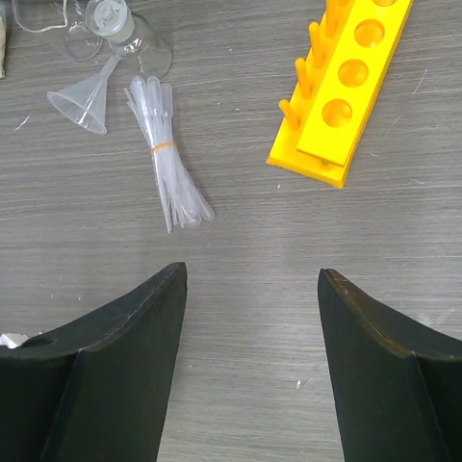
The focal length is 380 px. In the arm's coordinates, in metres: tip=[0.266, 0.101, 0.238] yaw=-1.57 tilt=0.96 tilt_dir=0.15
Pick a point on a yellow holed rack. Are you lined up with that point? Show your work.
Yellow holed rack: at (357, 34)
Going straight down, the gripper lands at: (301, 265)
Gap right in the picture: about 0.051 m
Gap up in the picture: about 0.176 m
Picture right, in the arm's axes = (cos(yaw), sin(yaw)) = (cos(-1.57), sin(-1.57)) = (0.001, -1.000)
Picture up, in the arm's axes = (-sin(yaw), cos(yaw)) = (1.000, 0.001)
Move = gap right * picture right + gap up * picture up = 0.051 * (0.001, -1.000) + 0.176 * (1.000, 0.001) = (0.176, -0.051) m
New position = tip + move = (0.266, 0.101) + (0.176, -0.051) = (0.442, 0.050) m
Length of the move = sqrt(0.176^2 + (-0.051)^2) = 0.183 m
Lined up (within 0.02 m)? 0.183 >= 0.02, so no
